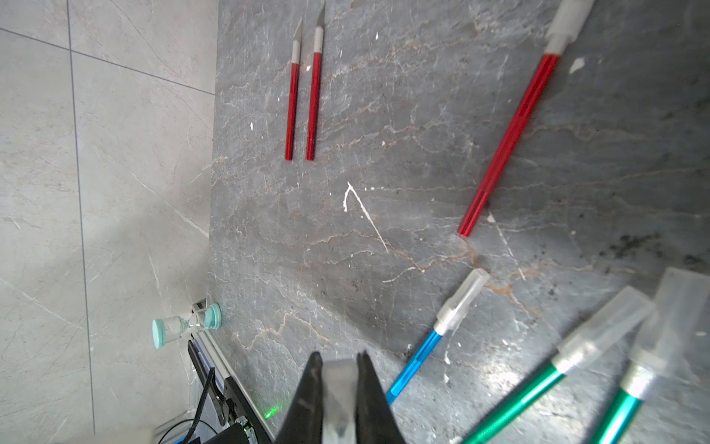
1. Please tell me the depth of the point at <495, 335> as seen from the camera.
0.149 metres
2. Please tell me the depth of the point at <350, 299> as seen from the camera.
0.229 metres
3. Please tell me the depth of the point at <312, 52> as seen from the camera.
0.250 metres
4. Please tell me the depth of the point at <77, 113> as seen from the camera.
0.382 metres
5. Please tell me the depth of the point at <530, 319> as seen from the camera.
0.136 metres
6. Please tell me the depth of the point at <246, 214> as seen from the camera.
0.366 metres
